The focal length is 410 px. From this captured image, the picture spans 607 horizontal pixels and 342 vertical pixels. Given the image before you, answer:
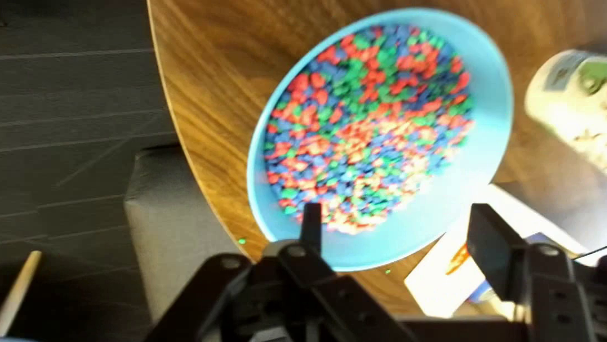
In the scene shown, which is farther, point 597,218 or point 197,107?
point 597,218

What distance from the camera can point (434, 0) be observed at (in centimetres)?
27.6

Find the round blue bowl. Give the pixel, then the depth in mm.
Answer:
[487, 104], 317 mm

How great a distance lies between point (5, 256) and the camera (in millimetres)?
1431

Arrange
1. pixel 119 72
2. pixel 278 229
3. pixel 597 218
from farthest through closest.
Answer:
pixel 119 72, pixel 597 218, pixel 278 229

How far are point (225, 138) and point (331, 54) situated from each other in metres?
0.09

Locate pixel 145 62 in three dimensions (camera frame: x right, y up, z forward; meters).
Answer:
(-0.466, 0.321, 1.242)

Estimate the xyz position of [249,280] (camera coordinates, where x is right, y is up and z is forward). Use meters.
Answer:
(-0.015, -0.030, 0.112)

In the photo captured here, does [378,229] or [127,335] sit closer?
[378,229]

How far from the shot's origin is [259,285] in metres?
0.11

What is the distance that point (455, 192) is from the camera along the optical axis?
356 mm

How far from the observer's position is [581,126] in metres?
0.29

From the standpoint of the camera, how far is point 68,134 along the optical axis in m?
1.29

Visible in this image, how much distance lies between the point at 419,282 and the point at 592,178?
222 mm

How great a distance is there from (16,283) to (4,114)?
0.51 m

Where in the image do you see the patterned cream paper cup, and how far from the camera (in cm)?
(590, 109), 28.3 cm

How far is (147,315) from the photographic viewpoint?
1752 mm

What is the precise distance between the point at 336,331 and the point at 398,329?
0.01 m

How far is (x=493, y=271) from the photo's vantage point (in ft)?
0.45
